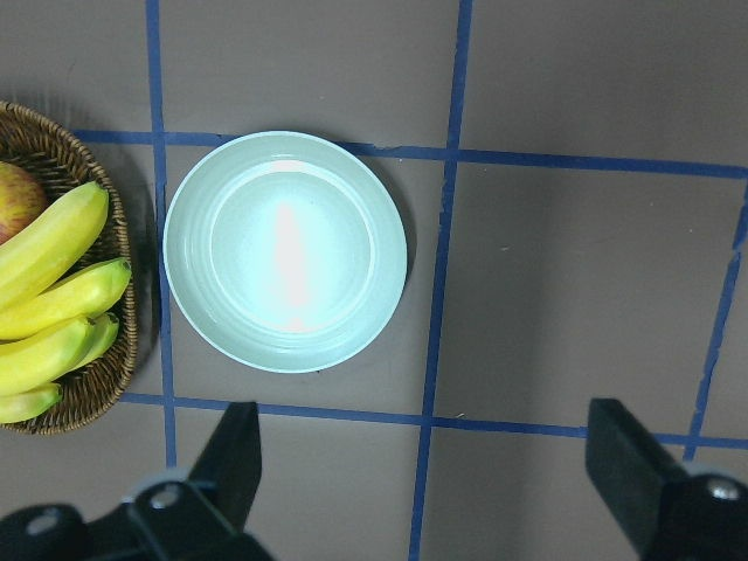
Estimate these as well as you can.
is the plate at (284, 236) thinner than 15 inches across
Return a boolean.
True
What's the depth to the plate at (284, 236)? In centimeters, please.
About 45.0 centimeters.
